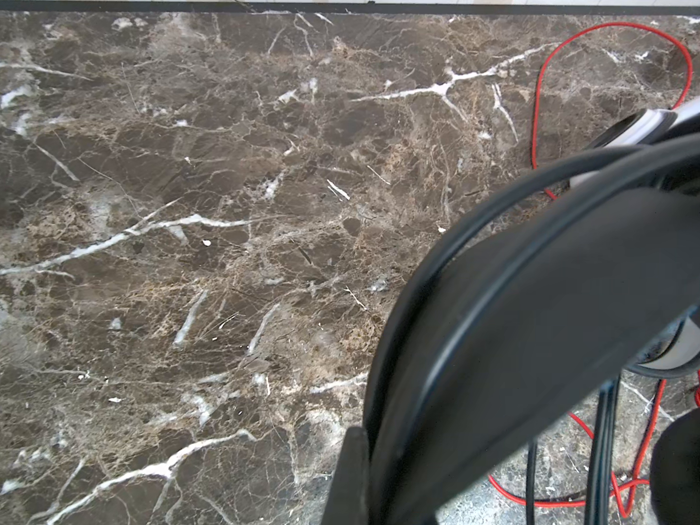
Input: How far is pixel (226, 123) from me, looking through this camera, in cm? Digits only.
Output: 30.5
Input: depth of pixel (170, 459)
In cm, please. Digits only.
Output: 24.2
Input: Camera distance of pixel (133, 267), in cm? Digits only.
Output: 26.8
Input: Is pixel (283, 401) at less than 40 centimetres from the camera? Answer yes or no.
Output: yes
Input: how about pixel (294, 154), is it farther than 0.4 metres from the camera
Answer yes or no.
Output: no
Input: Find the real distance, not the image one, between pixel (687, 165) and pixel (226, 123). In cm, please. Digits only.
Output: 31.7
